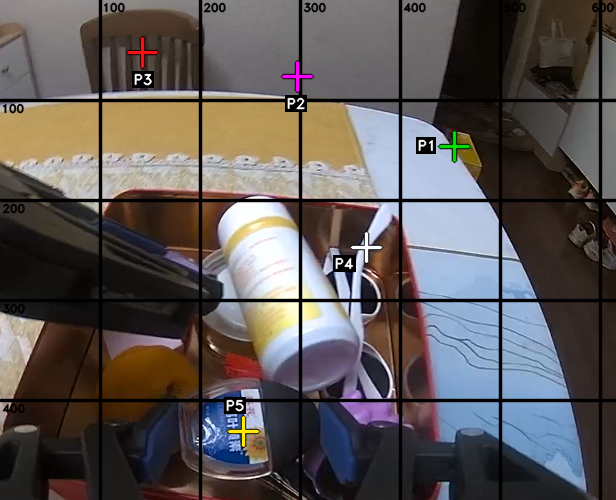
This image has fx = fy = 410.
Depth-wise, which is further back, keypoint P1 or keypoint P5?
keypoint P1

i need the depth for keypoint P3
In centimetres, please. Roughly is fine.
approx. 103 centimetres

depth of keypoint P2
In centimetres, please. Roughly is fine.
approx. 117 centimetres

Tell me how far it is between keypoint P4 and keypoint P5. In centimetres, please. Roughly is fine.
approx. 13 centimetres

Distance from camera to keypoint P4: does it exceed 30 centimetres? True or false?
false

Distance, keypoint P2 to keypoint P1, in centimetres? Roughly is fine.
approx. 68 centimetres

